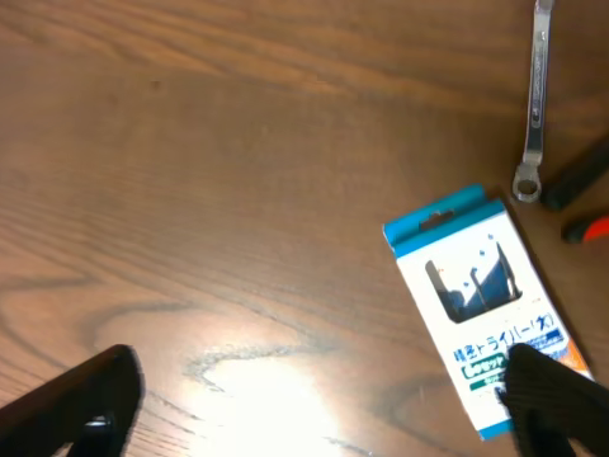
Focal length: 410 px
Which lateral side of the fingertips, as seen in the photo, is the silver wrench at (x=527, y=188) on?
Answer: Right
So in this frame, is the gripper off to the right or the left of the black-handled screwdriver at (x=603, y=156)?
Answer: Left
Suppose the gripper extends 4 in forward. Do the fingertips end up short of the point level with the black-handled screwdriver at (x=603, y=156)?
Answer: Yes
